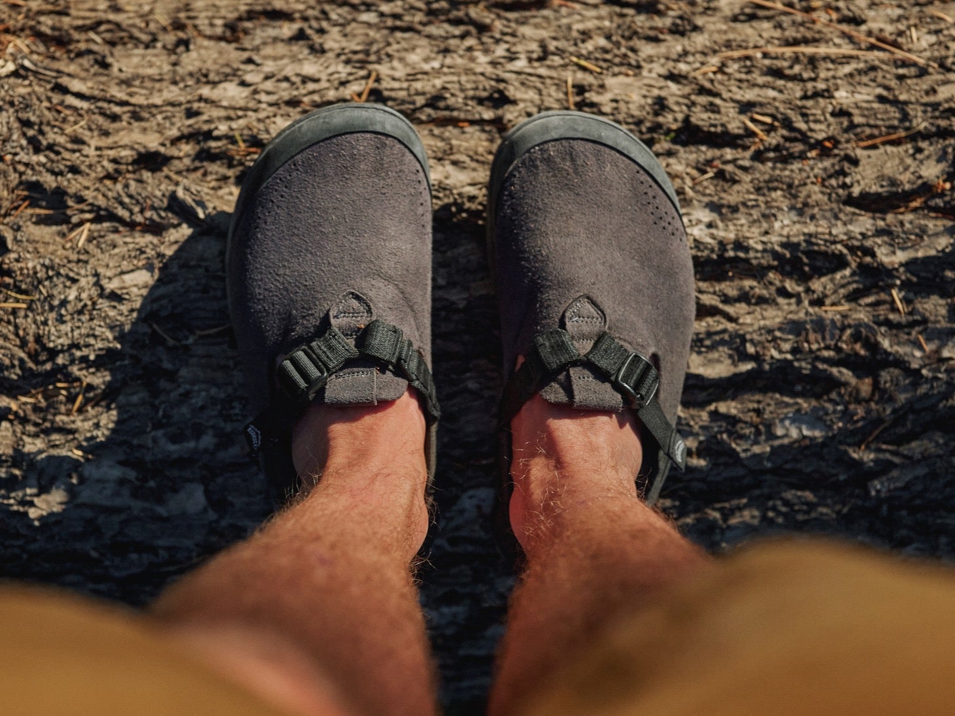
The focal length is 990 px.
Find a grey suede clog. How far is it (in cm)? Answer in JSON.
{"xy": [589, 283], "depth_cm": 55.3}
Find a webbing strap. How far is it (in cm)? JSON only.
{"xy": [615, 374], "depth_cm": 51.3}
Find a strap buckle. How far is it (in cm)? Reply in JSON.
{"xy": [313, 364], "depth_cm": 51.0}
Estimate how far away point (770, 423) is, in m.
0.509
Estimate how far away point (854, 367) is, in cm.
50.5
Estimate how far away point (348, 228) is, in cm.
55.7
